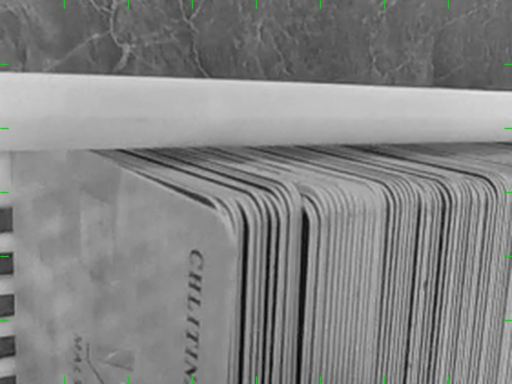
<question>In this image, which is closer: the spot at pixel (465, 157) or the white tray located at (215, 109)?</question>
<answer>the white tray located at (215, 109)</answer>
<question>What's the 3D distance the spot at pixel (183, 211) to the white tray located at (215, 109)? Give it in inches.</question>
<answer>around 0.6 in</answer>
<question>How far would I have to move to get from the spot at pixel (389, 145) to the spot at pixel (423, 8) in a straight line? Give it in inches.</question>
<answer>around 2.5 in</answer>
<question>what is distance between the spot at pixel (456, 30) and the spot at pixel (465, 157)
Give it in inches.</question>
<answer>around 2.5 in</answer>
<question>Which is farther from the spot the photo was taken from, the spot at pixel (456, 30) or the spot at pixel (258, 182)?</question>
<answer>the spot at pixel (456, 30)</answer>
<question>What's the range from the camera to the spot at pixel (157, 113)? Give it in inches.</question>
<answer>around 3.3 in</answer>
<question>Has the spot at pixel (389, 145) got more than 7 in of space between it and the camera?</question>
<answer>no</answer>
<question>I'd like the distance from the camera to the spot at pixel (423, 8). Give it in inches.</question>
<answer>around 6.2 in</answer>
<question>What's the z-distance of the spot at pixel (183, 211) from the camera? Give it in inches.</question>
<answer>around 3.1 in</answer>
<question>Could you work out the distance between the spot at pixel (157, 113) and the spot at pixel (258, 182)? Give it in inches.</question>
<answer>around 0.6 in</answer>
